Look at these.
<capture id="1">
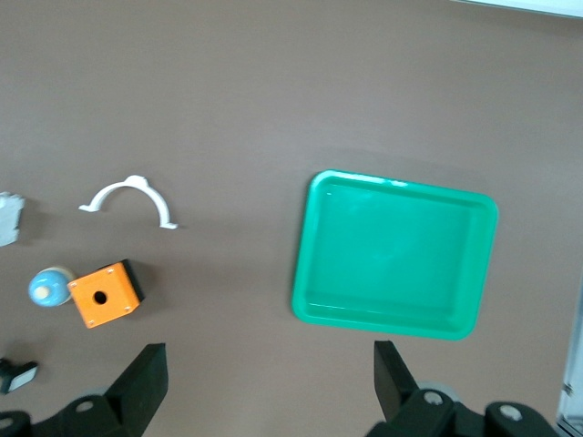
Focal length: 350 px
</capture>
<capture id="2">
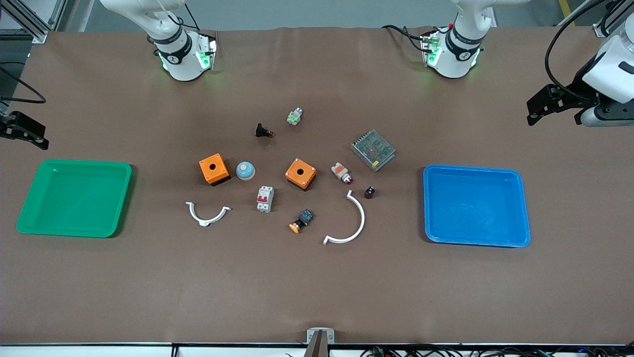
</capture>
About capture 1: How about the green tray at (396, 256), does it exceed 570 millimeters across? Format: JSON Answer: {"answer": false}
